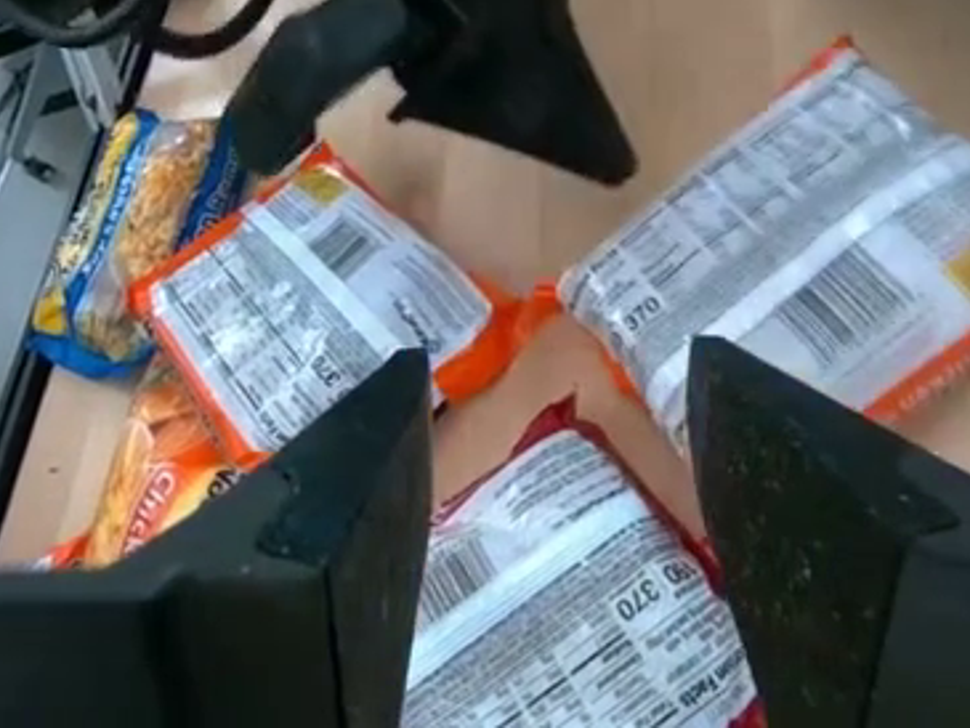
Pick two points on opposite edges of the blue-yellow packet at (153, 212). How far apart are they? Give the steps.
Actual size ≈ 13.6 cm
Endpoints: (78, 374), (195, 123)
Size in the image = √((195 - 78)² + (374 - 123)²) = 277 px
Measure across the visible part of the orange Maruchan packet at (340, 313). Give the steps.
Actual size ≈ 10.4 cm
Endpoints: (209, 413), (431, 244)
Size in the image = √((431 - 209)² + (413 - 244)²) = 279 px
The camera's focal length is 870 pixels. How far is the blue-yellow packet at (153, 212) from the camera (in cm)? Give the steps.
Distance = focal length · actual size / size in the image = 870 · 13.6 / 277 = 42.7 cm
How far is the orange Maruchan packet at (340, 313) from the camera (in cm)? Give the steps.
Distance = focal length · actual size / size in the image = 870 · 10.4 / 279 = 32.4 cm
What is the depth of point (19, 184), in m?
2.138
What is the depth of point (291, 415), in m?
0.307
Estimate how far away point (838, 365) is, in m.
0.231
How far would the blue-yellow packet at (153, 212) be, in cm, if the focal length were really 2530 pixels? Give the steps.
Distance = focal length · actual size / size in the image = 2530 · 13.6 / 277 = 124.2 cm
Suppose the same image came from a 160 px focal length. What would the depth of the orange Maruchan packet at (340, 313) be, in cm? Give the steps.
Distance = focal length · actual size / size in the image = 160 · 10.4 / 279 = 6.0 cm
